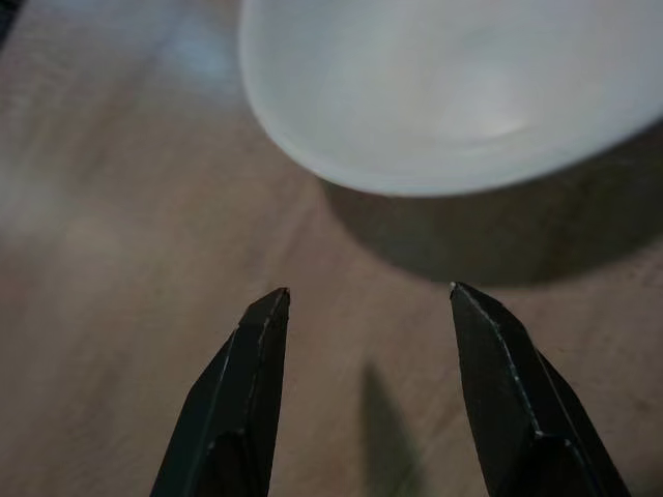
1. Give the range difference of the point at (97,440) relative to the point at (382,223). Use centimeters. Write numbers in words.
Six centimetres.
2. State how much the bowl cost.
Can't tell from the photo.
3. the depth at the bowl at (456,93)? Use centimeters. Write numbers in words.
Fifteen centimetres.
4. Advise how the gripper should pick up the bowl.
Pinch the rim gently with one jaw inside and one outside, keeping the bowl level.
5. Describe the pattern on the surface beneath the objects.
The brown surface has faint, blurry streaks like wood grain.
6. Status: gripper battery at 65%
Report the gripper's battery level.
65%
